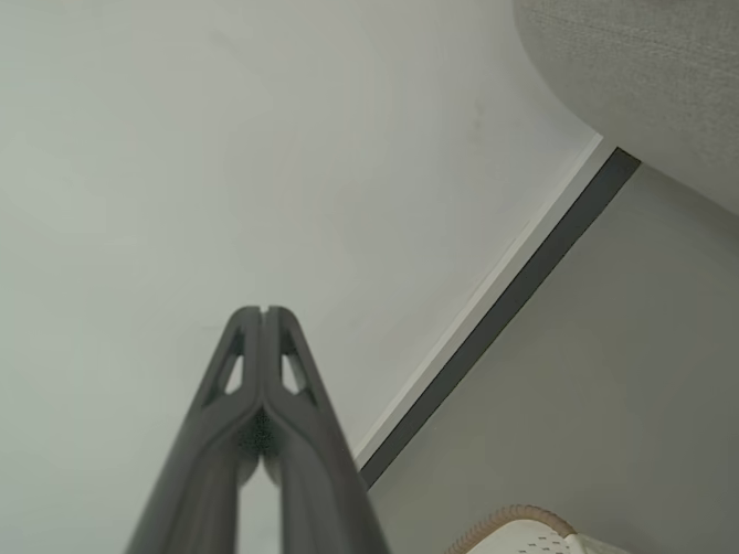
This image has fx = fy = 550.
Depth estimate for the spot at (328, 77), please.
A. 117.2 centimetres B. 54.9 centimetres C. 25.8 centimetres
B.
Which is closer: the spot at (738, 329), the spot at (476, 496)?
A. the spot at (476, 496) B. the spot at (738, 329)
B.
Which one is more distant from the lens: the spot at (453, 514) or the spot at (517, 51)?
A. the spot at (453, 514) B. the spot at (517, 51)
A.
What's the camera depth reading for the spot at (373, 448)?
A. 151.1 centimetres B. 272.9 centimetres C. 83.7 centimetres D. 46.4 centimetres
C.
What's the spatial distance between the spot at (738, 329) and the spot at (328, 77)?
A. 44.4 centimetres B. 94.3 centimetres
A.
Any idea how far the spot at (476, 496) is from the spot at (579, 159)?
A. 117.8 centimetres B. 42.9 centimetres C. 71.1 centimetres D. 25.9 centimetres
B.
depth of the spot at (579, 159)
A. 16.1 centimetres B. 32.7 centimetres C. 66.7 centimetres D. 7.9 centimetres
C.
